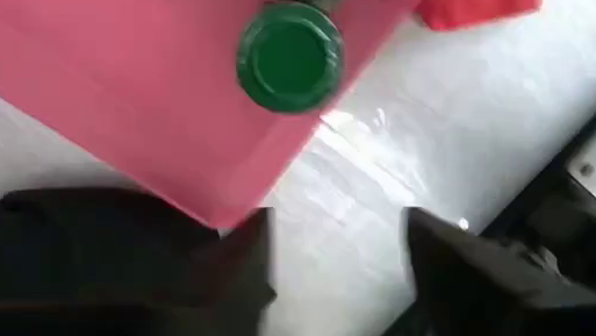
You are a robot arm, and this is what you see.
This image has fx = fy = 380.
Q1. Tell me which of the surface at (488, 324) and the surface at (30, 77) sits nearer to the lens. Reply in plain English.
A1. The surface at (488, 324) sits closer.

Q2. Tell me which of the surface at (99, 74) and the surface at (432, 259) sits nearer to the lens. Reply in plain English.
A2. The surface at (432, 259) sits closer.

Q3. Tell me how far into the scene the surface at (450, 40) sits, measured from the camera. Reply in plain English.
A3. Approximately 26.4 cm.

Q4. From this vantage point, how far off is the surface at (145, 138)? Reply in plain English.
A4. Approximately 26.7 cm.

